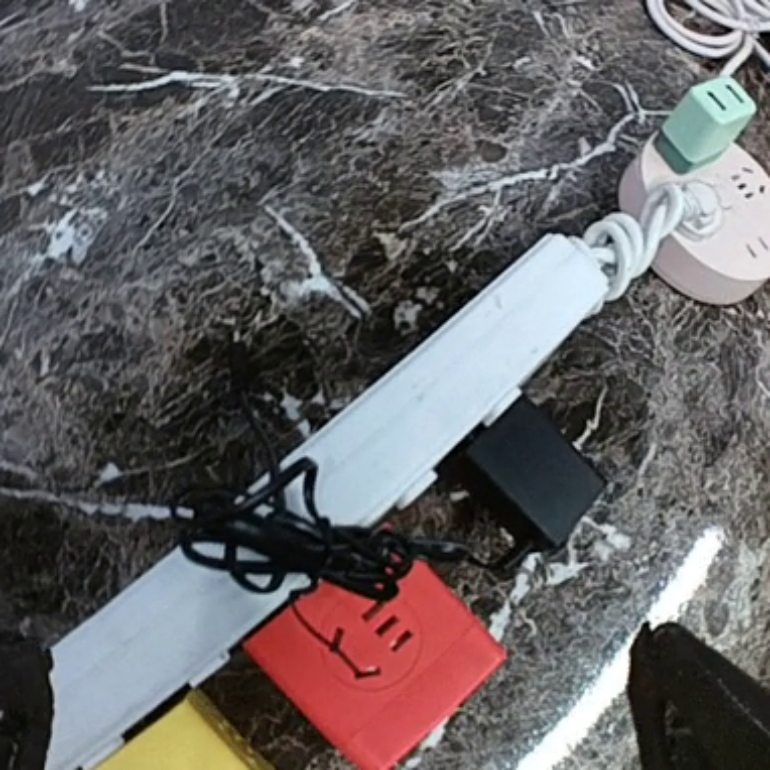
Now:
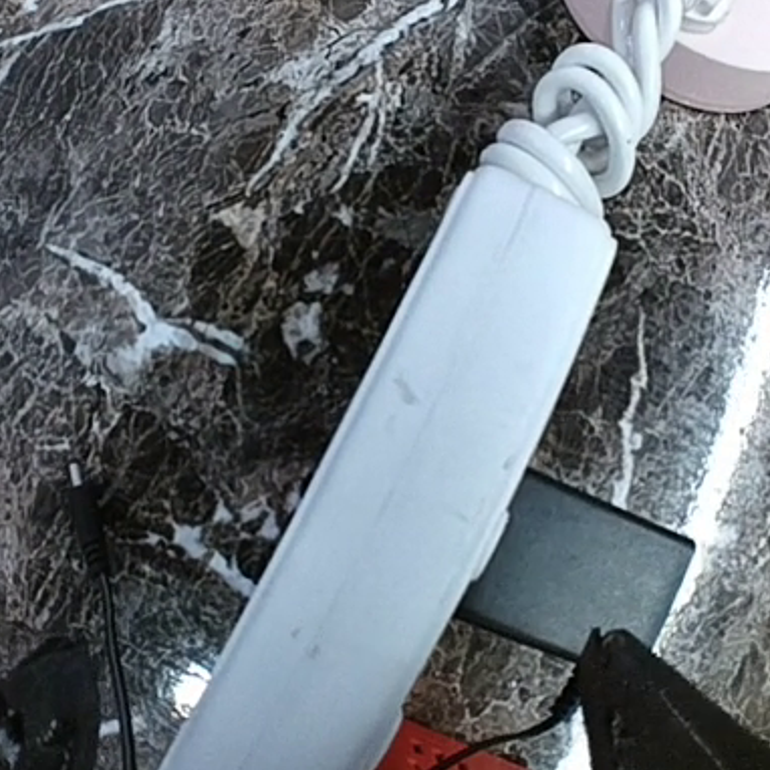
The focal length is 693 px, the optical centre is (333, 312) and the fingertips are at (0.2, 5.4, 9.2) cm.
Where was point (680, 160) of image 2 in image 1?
[656, 314]
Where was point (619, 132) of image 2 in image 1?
[625, 262]
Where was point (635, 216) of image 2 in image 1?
[618, 334]
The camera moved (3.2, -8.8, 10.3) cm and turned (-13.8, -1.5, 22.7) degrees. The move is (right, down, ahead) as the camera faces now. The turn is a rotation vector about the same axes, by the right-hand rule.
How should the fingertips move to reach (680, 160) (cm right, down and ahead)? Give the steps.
Same point in image 1: (656, 314)
Lens distortion: significant, but it mostly cancels in the depth
With the camera's turn undone = (656, 314) rotated by (13.8, 1.5, -22.7) degrees = (635, 8)
Disparity in y = 8 - 160 = -152 px
Pixels from centre = 8 - 312 = -304 px
Depth = (focal length * move down - pixels from centre * move ahead) / disparity = (693 * (-8.8) - (-304) * 10.3) / (-152) = (-6098.4 - (-3131.2)) / (-152) = -2967.2 / (-152) = 19.5 cm
Right of the camera: about 10.9 cm
Down from the camera: about -4.8 cm
Offset = (right, down, depth) - fingertips = (10.9, -4.8, 19.5) - (0.2, 5.4, 9.2) = (10.7, -10.2, 10.3) cm
If I closed now, would that point be between the fingertips? no
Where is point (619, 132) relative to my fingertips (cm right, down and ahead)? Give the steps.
Same point in image 1: (625, 262)
Lens distortion: significant, but it mostly cancels in the depth
With the camera's turn undone = (625, 262) rotated by (13.8, 1.5, -22.7) degrees = (587, -34)
Disparity in y = -34 - 132 = -166 px
Pixels from centre = -34 - 312 = -346 px
Depth = (focal length * move down - pixels from centre * move ahead) / disparity = (693 * (-8.8) - (-346) * 10.3) / (-166) = (-6098.4 - (-3563.8)) / (-166) = -2534.6 / (-166) = 15.3 cm
Right of the camera: about 6.9 cm
Down from the camera: about -4.3 cm
Offset = (right, down, depth) - fingertips = (6.9, -4.3, 15.3) - (0.2, 5.4, 9.2) = (6.7, -9.7, 6.1) cm
If I closed now, would that point be between the fingertips? no
